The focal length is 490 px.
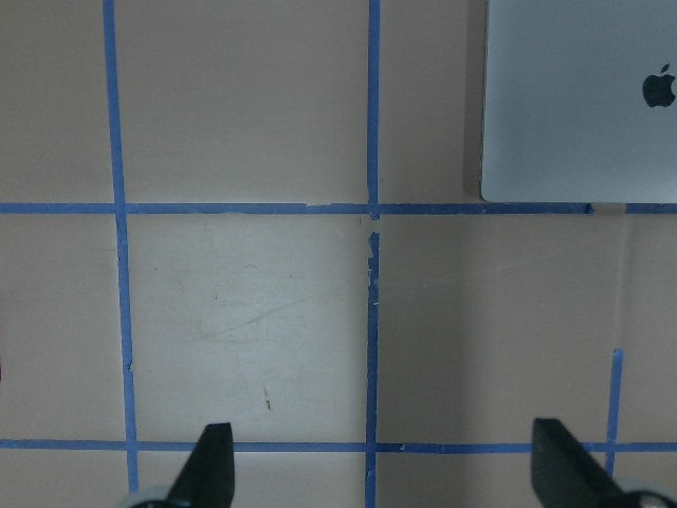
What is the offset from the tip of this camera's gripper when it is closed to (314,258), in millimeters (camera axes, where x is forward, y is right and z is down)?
(312, -38, -55)

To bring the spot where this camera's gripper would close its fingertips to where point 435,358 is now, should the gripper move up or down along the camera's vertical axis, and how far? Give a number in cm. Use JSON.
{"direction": "down", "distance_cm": 4.3}

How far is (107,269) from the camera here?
473 millimetres

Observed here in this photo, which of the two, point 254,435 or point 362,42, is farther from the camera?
point 254,435

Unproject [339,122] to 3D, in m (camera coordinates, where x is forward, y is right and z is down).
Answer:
(0.455, -0.002, -0.124)

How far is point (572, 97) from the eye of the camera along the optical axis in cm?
44.5

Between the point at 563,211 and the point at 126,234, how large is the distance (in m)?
0.416

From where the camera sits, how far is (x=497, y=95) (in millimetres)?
445

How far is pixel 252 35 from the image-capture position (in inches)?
17.55

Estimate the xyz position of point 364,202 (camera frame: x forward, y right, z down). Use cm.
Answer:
(46.5, 2.2, -5.1)

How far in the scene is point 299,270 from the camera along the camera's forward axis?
1.553ft

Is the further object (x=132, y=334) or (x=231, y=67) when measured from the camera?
(x=132, y=334)

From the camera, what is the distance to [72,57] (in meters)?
0.449

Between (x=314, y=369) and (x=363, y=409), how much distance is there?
0.063m

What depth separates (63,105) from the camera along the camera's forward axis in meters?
0.454

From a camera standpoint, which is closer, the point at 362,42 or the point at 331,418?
the point at 362,42

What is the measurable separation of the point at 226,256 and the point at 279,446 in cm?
19.9

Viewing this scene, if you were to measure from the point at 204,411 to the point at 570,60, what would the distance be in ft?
1.575

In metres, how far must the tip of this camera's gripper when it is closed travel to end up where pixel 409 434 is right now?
0.360

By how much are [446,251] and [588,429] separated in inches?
9.18

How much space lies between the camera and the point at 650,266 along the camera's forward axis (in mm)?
471

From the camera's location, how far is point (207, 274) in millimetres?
474

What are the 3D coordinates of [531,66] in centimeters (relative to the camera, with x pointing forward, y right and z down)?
(44.2, 17.2, -17.1)

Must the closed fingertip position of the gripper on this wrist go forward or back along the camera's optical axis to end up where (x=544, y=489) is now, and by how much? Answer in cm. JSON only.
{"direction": "back", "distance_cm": 2.4}

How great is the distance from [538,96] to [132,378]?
47.2cm
